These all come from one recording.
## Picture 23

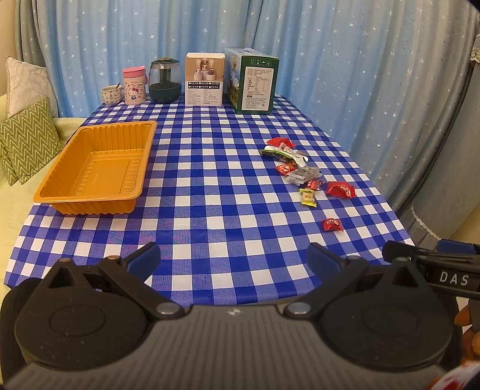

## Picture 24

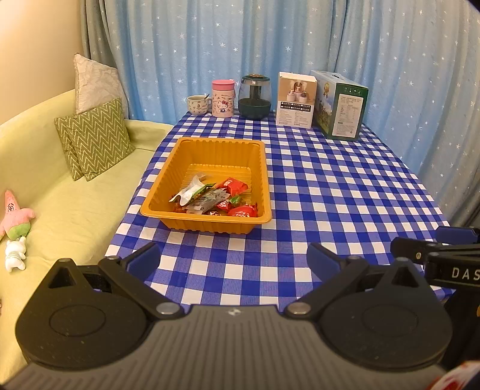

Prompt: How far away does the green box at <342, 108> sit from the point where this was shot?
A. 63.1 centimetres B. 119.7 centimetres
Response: A. 63.1 centimetres

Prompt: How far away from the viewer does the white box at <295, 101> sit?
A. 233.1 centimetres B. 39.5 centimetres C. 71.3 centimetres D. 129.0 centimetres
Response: C. 71.3 centimetres

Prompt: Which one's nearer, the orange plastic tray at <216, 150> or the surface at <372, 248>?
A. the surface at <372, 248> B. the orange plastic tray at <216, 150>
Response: A. the surface at <372, 248>

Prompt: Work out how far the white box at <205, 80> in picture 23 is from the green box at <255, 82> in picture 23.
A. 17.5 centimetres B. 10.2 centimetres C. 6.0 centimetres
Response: A. 17.5 centimetres

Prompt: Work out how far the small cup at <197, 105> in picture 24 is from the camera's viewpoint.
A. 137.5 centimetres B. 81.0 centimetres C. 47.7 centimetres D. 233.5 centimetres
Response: B. 81.0 centimetres

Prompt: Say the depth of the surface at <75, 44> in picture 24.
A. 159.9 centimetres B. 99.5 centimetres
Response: B. 99.5 centimetres

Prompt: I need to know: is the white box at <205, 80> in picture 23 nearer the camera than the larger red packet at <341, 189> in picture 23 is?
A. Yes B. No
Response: B. No

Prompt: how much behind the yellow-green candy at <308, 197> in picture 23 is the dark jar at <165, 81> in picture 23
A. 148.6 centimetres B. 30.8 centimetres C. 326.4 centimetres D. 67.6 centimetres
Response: B. 30.8 centimetres

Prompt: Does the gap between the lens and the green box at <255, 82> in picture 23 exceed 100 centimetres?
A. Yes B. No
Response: B. No

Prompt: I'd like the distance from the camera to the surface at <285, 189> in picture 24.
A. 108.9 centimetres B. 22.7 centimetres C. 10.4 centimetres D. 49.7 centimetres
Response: D. 49.7 centimetres

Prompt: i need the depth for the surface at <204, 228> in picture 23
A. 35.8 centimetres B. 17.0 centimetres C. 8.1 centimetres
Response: A. 35.8 centimetres

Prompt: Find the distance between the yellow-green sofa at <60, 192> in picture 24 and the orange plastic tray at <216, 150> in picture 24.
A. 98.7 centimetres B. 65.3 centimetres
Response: A. 98.7 centimetres

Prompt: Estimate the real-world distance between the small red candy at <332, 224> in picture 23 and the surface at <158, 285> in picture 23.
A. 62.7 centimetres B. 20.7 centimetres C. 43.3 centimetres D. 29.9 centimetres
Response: D. 29.9 centimetres

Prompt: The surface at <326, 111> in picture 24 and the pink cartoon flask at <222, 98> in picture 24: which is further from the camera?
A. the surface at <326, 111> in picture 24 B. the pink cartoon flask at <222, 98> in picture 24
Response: B. the pink cartoon flask at <222, 98> in picture 24

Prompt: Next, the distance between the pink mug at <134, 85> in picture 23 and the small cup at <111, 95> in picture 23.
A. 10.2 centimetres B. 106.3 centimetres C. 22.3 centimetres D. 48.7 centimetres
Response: A. 10.2 centimetres

